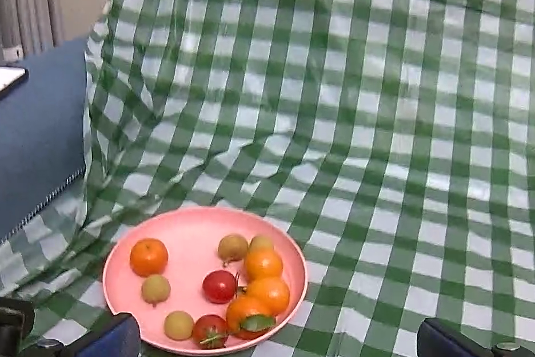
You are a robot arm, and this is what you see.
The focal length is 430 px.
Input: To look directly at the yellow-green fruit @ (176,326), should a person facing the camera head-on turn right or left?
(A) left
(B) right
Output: B
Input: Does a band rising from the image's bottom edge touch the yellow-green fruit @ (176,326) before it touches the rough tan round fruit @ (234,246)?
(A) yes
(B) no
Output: A
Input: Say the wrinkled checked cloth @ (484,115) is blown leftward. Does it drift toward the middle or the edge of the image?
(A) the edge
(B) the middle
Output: B
